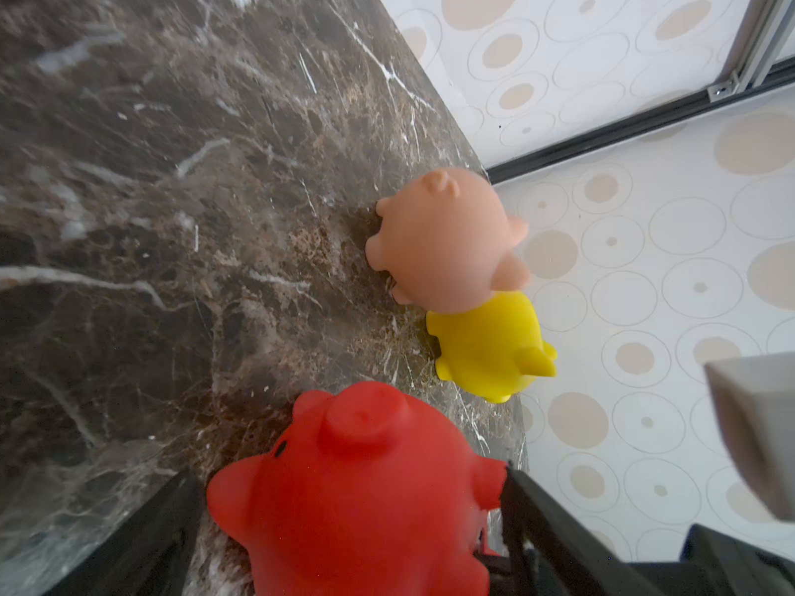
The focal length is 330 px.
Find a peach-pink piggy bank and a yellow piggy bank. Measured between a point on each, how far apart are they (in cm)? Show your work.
Peach-pink piggy bank: pixel (449, 237), depth ≈ 24.2 cm
Yellow piggy bank: pixel (495, 350), depth ≈ 31.6 cm
Gap in the image plane ≈ 11.0 cm
Depth gap = 31.6 − 24.2 = 7.4 cm
Distance = √(gap in the image plane² + depth gap²) = √(11.0² + 7.4²) = 13.3 cm
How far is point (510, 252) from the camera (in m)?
0.261
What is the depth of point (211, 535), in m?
0.144
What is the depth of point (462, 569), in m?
0.103
